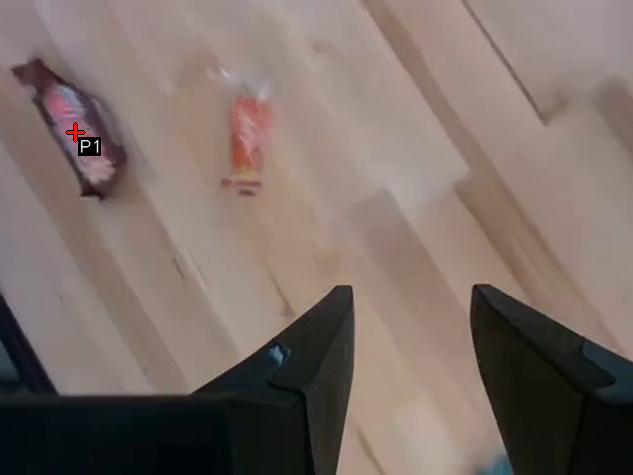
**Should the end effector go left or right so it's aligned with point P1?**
left

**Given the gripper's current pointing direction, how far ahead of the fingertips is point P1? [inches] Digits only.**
6.5

